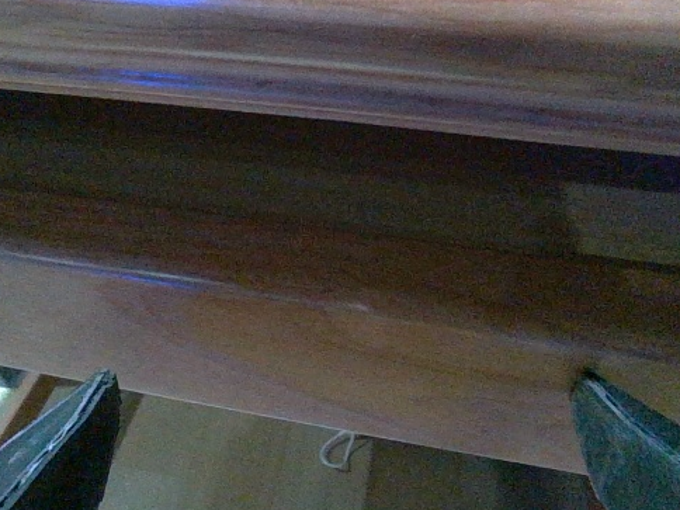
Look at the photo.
how far is the sliding tray at (309, 329) from pixel (197, 344) in real life
1) 58mm 2) 26mm 3) 127mm 4) 279mm
2
What's the depth of the sliding tray at (309, 329) in this frame?
1) 41mm 2) 107mm 3) 66mm 4) 25mm
2
Depth reading at pixel (197, 344)?
1) 217mm 2) 405mm 3) 758mm 4) 116mm
4
How far off is pixel (627, 363) from pixel (73, 328)?
1) 295mm 2) 111mm 3) 481mm 4) 181mm
2
Let me know the depth of pixel (627, 363).
1) 61mm 2) 101mm
2
How far would I have to move to get from pixel (419, 23) to pixel (625, 89) in a straight line?
24mm
In this picture, how far from the camera is pixel (132, 308)?
1) 78mm 2) 112mm 3) 160mm
2
Tell me by how much pixel (73, 328) is farther from the camera than pixel (27, 469).
1) 50mm 2) 101mm 3) 25mm 4) 13mm
1
